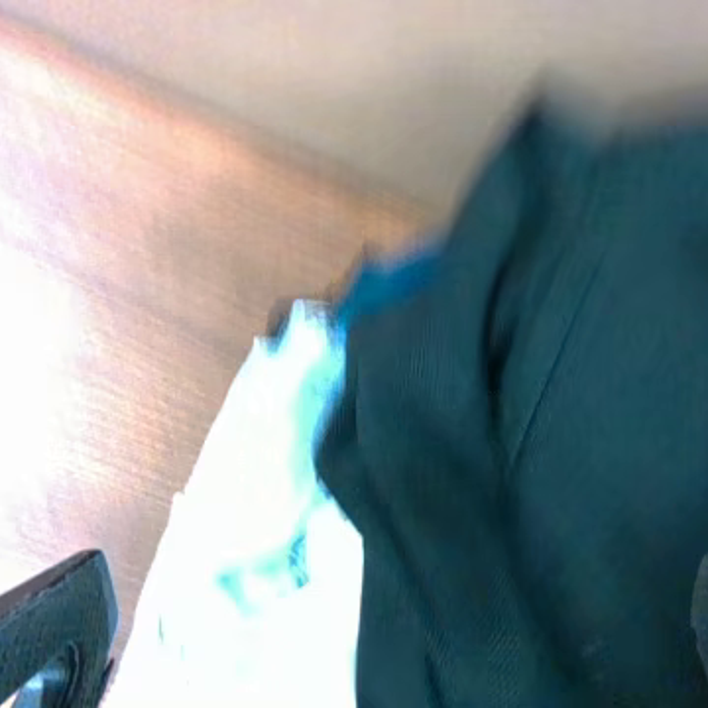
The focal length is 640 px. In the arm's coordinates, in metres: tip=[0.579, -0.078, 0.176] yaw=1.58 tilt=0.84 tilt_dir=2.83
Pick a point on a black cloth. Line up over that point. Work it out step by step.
Black cloth: pixel (606, 353)
Spot straight below the gripper: (305, 586)
Offset right in the picture ≈ 0.052 m
Offset up in the picture ≈ 0.052 m
Picture right, in the arm's axes = (cos(yaw), sin(yaw)) = (cos(1.58), sin(1.58)) = (-0.009, 1.000)
Picture up, in the arm's axes = (-sin(yaw), cos(yaw)) = (-1.000, -0.009)
Move = offset right × picture right + offset up × picture up = 0.052 × (-0.009, 1.000) + 0.052 × (-1.000, -0.009) = (-0.052, 0.052) m
Target = tip + move = (0.579, -0.078) + (-0.052, 0.052) = (0.527, -0.026) m
Length of the move = √((-0.052)² + 0.052²) = 0.074 m
Lined up before the move (within 0.02 m)? 0.074 ≥ 0.02, so no
